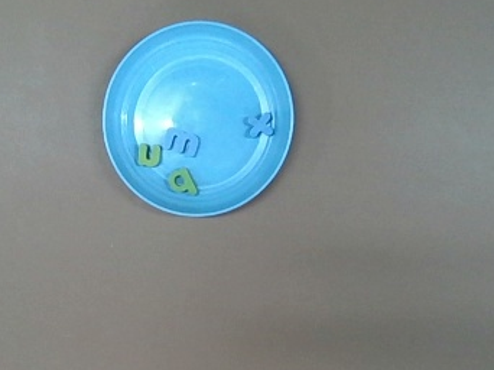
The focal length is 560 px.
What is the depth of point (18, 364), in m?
0.667
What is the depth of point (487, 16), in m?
0.567
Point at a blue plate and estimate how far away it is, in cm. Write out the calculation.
Pixel: (197, 72)
Opposite edges: (129, 187), (267, 49)
Size in pixels = √((267 - 129)² + (187 - 49)²) = 195 px
Actual size ≈ 20.0 cm
Depth = focal length · actual size / size in pixels = 560 · 20.0 / 195 = 57.4 cm
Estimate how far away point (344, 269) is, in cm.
61.9
